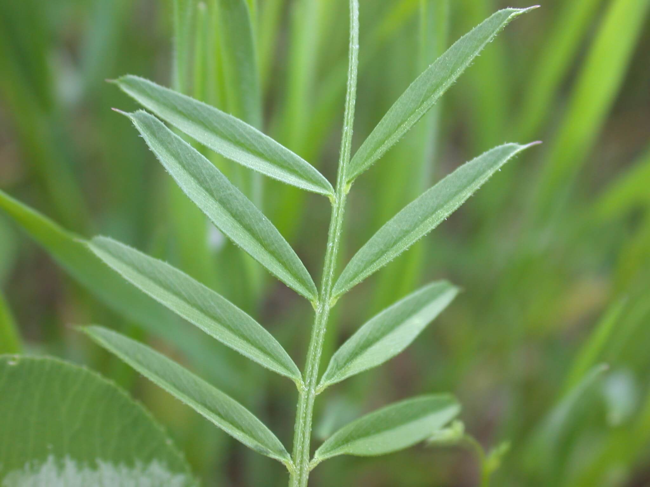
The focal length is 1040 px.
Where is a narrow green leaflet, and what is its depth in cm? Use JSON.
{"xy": [226, 135], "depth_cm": 9.0}
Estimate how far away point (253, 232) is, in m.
0.089
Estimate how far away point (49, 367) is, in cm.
9.6
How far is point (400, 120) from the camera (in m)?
0.089
